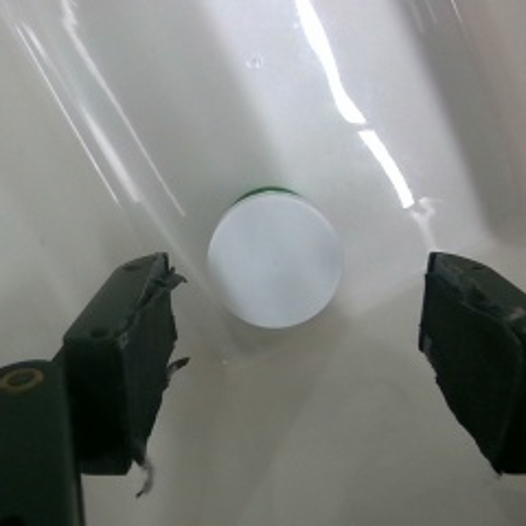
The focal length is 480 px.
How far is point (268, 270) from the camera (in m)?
0.138
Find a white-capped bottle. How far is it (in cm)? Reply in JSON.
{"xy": [272, 259], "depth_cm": 13.7}
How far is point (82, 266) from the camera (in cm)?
15.6
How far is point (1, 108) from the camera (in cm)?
15.2
